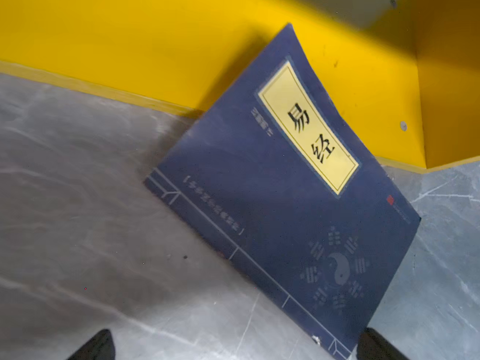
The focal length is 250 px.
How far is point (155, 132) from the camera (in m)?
0.16
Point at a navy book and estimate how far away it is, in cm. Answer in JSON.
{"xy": [283, 199], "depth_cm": 16.7}
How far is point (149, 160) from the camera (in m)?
0.15
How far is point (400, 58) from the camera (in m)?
0.25
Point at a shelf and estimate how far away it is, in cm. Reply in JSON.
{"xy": [122, 43], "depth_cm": 15.0}
